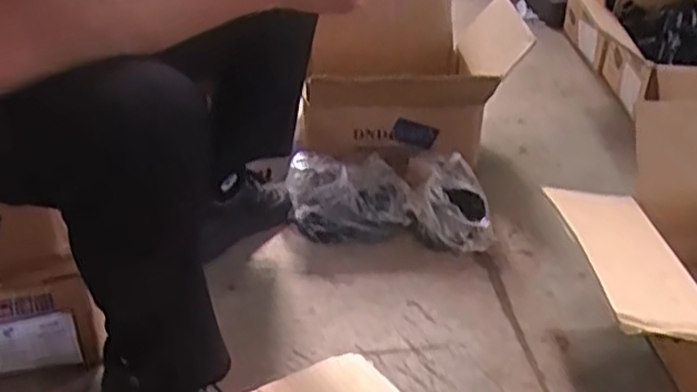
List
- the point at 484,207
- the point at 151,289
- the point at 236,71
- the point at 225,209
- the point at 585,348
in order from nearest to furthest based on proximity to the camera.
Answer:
the point at 151,289
the point at 236,71
the point at 585,348
the point at 225,209
the point at 484,207

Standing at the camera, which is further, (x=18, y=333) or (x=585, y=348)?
(x=585, y=348)

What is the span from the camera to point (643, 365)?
954 mm

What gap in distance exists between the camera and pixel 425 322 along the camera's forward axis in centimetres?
102.6

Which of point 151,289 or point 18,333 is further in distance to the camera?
point 18,333

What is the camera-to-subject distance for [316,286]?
1065 millimetres

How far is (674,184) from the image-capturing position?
3.616ft

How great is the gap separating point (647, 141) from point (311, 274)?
1.734 ft

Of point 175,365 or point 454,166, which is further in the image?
point 454,166

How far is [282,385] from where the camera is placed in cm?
74.6

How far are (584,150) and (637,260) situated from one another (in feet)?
2.00

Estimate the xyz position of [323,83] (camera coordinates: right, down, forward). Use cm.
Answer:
(-3.9, -17.7, 117.8)

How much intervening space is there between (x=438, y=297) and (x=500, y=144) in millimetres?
445

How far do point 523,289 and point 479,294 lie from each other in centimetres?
6.7

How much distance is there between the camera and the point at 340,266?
1.12 m

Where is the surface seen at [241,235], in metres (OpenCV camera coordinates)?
(-0.168, 0.062, 1.175)

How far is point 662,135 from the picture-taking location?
1085 mm

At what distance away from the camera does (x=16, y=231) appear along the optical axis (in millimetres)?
837

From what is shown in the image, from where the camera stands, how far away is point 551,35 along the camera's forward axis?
2.02m

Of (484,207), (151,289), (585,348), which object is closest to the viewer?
(151,289)

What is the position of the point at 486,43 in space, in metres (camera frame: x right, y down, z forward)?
(0.271, -0.299, 1.469)

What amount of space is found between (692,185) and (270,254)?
2.094 ft

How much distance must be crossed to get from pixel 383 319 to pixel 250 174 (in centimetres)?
30.5
